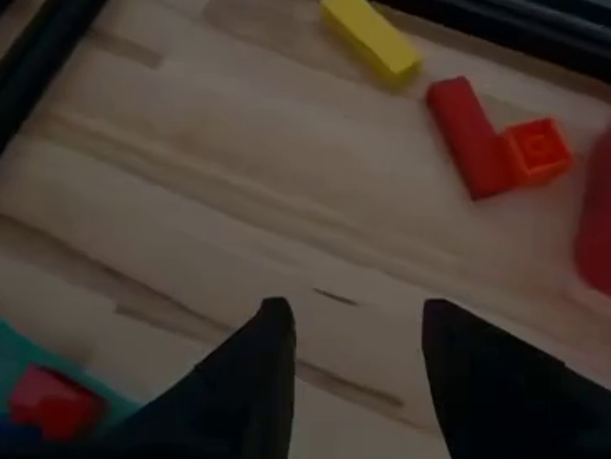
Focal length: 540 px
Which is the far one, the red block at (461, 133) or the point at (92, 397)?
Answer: The red block at (461, 133).
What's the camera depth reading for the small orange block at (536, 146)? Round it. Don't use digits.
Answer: Thirty-one centimetres.
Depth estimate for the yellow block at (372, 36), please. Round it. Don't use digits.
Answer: Thirty-four centimetres.
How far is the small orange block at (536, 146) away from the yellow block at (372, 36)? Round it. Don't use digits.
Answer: Twelve centimetres.
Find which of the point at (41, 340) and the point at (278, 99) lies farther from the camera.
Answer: The point at (278, 99).
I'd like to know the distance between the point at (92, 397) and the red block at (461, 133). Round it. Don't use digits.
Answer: Twenty-four centimetres.
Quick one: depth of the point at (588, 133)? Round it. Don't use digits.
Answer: Thirty-four centimetres.
